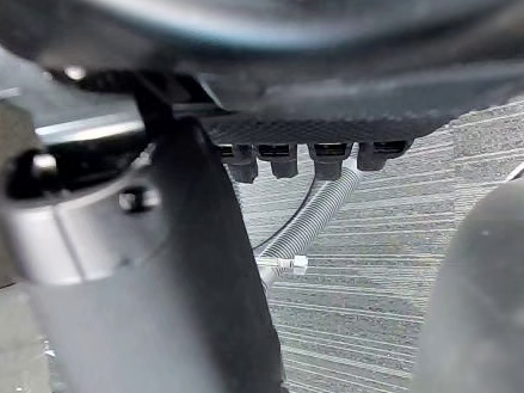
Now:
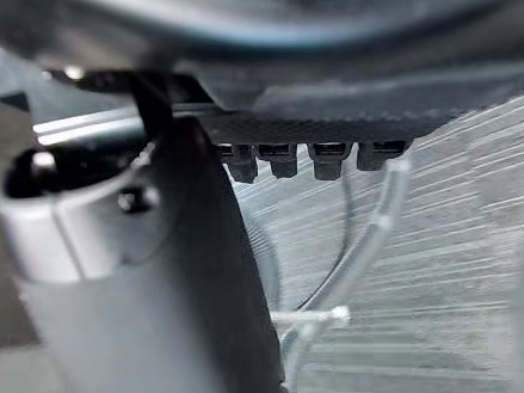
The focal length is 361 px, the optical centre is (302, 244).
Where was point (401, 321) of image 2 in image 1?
[358, 265]
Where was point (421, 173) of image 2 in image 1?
hidden
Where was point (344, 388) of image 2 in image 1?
[296, 323]
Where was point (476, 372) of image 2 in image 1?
[421, 317]
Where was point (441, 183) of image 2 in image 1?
hidden
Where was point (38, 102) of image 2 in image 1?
on the gripper
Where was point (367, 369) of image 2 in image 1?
[319, 307]
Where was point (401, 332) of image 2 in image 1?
[357, 276]
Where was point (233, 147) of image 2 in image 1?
on the gripper
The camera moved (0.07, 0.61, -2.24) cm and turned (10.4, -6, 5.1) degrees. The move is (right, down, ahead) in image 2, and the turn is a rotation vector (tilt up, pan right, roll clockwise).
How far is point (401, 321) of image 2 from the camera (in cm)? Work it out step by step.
Match in image 1: (358, 265)
Lens distortion: small
Corrected for the turn = (358, 265) rotated by (-10.4, 6, -5.1) degrees = (404, 326)
Disparity in y = 326 - 321 = 5 px, too small to triangulate
Depth by eye ≈ 73.4 cm
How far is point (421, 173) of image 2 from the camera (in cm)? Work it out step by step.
Match in image 1: hidden, so can't triangulate
Depth by eye ≈ 69.2 cm
